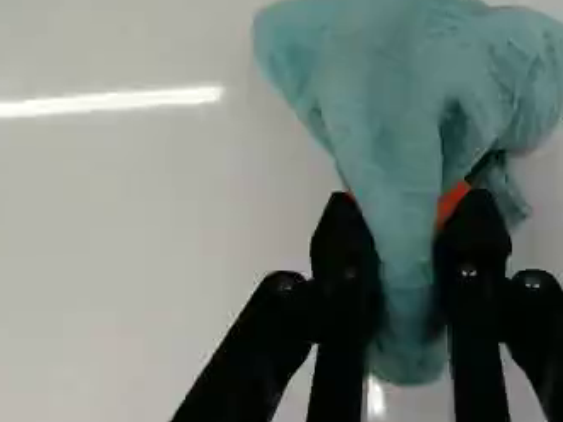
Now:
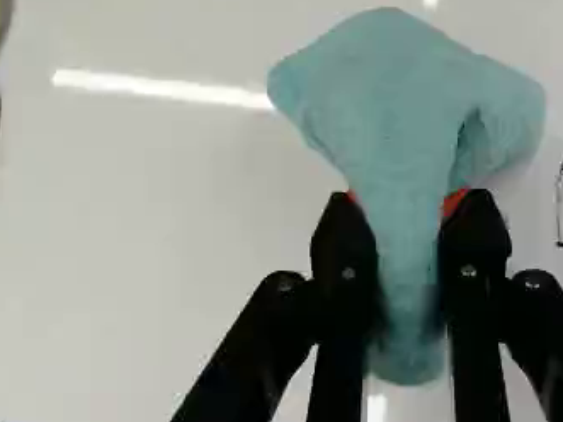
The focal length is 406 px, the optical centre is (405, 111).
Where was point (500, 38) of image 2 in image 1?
out of view
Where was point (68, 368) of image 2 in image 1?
out of view
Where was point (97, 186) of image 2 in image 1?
out of view
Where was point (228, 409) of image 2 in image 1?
on the gripper
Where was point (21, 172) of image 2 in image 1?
out of view
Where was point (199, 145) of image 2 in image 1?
out of view
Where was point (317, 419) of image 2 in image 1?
on the gripper
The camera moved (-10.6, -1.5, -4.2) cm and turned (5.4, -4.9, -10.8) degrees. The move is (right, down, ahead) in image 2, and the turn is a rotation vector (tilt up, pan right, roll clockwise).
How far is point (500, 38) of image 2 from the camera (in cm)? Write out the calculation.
Match in image 1: out of view, so can't triangulate
Estimated depth ≈ 32.6 cm
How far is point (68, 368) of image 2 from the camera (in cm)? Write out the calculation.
Match in image 1: out of view, so can't triangulate
Estimated depth ≈ 23.9 cm
